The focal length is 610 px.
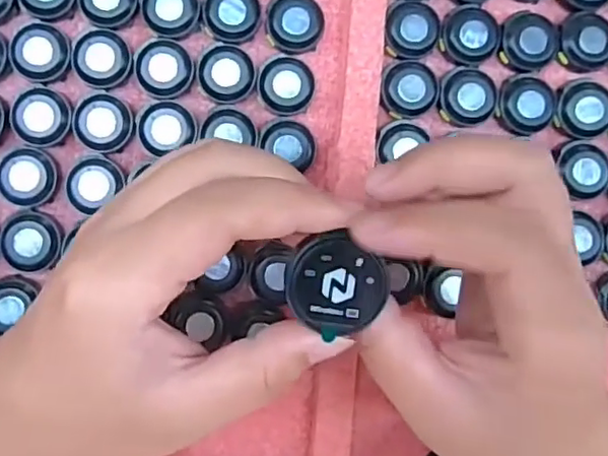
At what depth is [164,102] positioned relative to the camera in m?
0.295

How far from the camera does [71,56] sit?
28.7 cm

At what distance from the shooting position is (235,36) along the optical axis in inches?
11.67

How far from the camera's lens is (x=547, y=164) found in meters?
0.176

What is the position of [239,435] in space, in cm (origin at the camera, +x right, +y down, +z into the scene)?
(-3.4, 10.4, 32.1)

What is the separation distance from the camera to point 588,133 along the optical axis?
320mm

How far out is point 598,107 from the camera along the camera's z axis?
315mm

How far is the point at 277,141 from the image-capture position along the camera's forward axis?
0.297m

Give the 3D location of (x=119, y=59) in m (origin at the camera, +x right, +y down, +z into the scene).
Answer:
(-0.092, -0.084, 0.289)

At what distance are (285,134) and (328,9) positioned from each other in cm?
7.2

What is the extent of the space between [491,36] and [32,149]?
0.238 meters

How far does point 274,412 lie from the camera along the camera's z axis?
0.322 m

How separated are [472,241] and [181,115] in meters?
0.180

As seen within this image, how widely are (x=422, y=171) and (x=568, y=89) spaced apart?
18.4 centimetres

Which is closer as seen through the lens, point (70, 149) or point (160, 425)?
point (160, 425)

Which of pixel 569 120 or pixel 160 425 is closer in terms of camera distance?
pixel 160 425

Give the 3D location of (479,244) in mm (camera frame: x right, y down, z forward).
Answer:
(44, 4, 160)

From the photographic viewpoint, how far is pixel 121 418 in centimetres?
17.7

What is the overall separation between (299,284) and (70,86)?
189 millimetres
